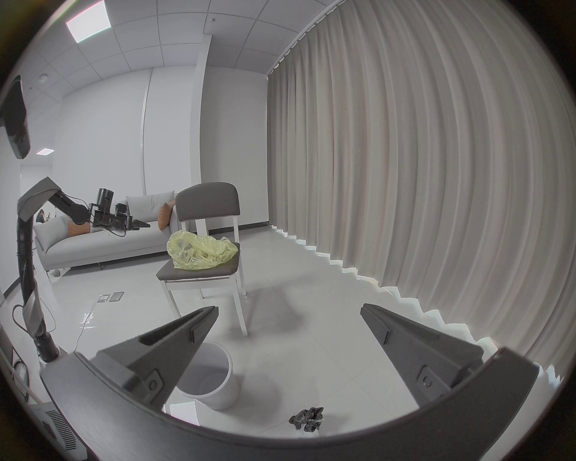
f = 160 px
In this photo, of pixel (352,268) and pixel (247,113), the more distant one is pixel (247,113).
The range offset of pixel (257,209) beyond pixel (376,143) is 6.0 feet.
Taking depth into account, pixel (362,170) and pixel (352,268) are 2.9 feet apart.
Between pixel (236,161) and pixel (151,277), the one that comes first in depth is pixel (151,277).
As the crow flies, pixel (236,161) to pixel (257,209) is 2.9 feet.
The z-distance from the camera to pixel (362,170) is 3.7 feet.
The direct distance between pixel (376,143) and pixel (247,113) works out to 7.7 feet.
